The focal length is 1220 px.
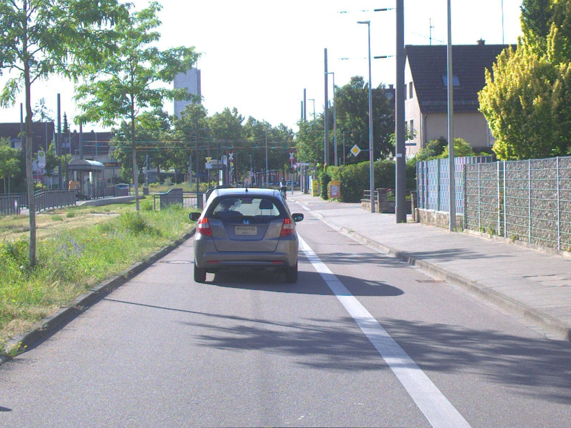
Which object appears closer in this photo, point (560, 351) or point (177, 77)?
point (560, 351)

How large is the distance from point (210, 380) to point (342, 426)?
214 centimetres

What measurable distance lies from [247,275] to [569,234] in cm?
763

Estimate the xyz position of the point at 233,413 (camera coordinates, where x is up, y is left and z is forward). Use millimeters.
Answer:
(-1403, 370, 8662)

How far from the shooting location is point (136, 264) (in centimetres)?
2180

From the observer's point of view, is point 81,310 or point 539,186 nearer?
point 81,310

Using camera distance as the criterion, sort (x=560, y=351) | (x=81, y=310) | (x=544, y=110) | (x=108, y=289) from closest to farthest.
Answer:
(x=560, y=351) < (x=81, y=310) < (x=108, y=289) < (x=544, y=110)

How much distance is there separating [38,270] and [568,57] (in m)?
17.8

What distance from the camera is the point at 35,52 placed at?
17736 mm

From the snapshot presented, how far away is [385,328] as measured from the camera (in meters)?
13.7

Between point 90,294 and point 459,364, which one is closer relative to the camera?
point 459,364

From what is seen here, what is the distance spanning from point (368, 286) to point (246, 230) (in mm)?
2213

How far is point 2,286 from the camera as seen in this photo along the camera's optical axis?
15146mm

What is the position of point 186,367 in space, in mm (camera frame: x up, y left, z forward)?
(-1334, 869, 10740)

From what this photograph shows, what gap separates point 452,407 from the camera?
8.91 m

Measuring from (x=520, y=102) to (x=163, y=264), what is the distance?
37.9ft

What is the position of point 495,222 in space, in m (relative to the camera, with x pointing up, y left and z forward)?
(-0.22, -5.35, 31.05)

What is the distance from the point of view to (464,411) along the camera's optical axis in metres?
8.74

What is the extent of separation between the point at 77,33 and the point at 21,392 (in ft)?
26.2

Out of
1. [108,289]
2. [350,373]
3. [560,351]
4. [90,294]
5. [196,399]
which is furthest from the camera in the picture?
[108,289]

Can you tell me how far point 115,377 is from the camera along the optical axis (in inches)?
397

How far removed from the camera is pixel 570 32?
30.4 meters

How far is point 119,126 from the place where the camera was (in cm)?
3415
